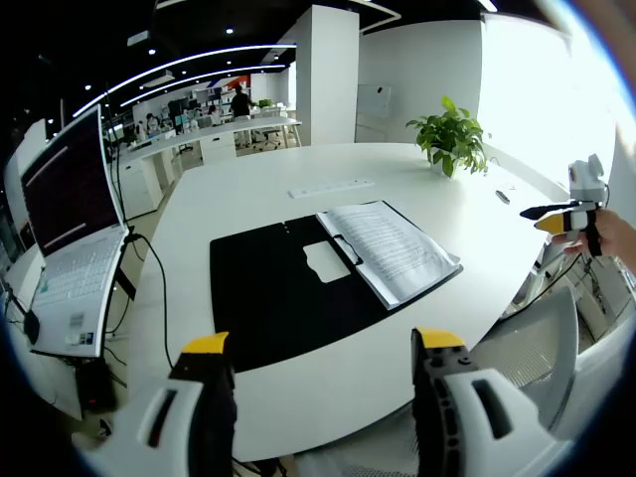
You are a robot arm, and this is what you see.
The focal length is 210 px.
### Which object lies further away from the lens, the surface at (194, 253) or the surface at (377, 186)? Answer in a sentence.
Of the two, the surface at (194, 253) and the surface at (377, 186), the farther is the surface at (377, 186).

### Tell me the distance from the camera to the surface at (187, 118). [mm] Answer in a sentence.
The surface at (187, 118) lies at roughly 3852 millimetres from the camera.

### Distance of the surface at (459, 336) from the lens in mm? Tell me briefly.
The surface at (459, 336) sits 283 millimetres from the camera.

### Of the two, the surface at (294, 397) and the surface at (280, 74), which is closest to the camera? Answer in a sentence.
Between the surface at (294, 397) and the surface at (280, 74), the lens is nearest to the surface at (294, 397).

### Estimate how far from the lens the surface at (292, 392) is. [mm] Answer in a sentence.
The camera sees the surface at (292, 392) at a depth of 224 millimetres.

